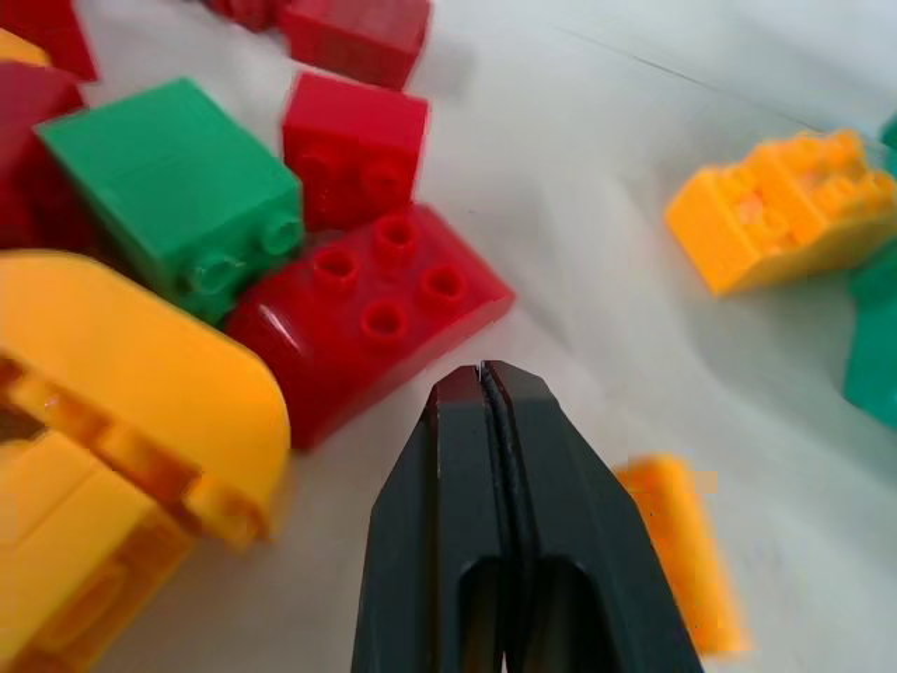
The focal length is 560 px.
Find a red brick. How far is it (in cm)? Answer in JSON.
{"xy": [366, 316], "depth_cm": 10.7}
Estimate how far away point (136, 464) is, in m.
0.08
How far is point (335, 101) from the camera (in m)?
0.12
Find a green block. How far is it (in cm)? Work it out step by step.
Pixel: (175, 175)
Endpoints: (109, 105), (261, 273)
Apparent size = √((261 - 109)² + (273 - 105)²) = 227 px
True size ≈ 4.2 cm
Depth = focal length × true size / apparent size = 560 × 4.2 / 227 = 10.4 cm
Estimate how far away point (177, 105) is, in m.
0.11
